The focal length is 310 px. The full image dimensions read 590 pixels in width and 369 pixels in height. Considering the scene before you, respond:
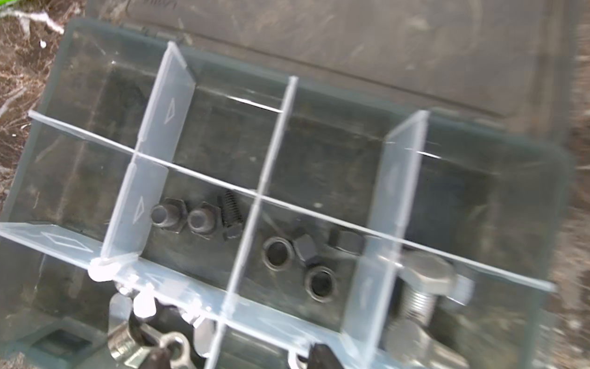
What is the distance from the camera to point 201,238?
0.705 feet

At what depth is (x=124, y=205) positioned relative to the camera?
0.540 feet

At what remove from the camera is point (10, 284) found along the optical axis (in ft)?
0.589

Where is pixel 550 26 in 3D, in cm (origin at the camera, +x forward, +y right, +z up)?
(24.6, 16.8, 10.0)

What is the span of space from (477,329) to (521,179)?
0.087 metres

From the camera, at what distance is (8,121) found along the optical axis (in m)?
0.217

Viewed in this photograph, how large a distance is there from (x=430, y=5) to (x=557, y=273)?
185 millimetres

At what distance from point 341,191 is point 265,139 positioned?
6.3cm

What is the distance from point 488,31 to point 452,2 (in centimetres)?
3.1

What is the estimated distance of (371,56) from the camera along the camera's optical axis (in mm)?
238

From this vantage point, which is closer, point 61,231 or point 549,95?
point 61,231

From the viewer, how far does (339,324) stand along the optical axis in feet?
0.707

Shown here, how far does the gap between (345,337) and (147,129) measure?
0.164 m

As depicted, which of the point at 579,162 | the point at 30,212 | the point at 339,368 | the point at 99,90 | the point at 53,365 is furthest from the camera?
the point at 579,162

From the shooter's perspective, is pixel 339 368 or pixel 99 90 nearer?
pixel 339 368

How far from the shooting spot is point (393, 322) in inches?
8.61

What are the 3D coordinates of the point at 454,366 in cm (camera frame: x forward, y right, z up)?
(19.9, 8.8, -9.7)

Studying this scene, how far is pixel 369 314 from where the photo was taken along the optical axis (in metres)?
0.172

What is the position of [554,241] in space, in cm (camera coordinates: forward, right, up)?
(18.2, 12.6, -2.7)

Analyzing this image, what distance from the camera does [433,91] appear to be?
0.238 meters

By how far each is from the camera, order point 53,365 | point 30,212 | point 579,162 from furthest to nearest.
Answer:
1. point 579,162
2. point 30,212
3. point 53,365

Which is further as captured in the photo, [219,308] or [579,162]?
[579,162]

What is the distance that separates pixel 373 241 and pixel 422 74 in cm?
11.8
